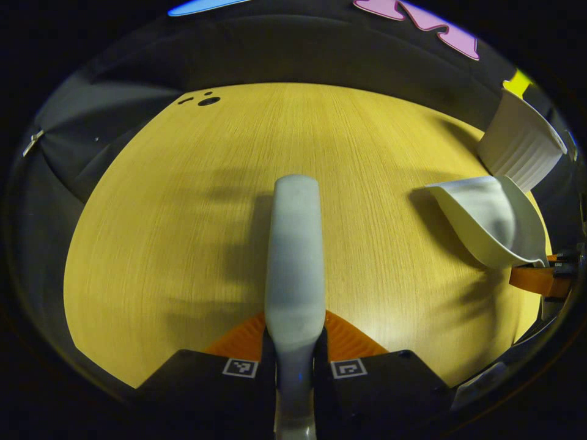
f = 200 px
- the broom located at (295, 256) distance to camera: 116 mm
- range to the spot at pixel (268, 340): 90 mm
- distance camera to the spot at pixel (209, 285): 159 mm
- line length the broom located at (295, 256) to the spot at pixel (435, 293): 167 mm
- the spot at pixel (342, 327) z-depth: 102 mm
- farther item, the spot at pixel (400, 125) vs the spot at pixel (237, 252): The spot at pixel (400, 125)
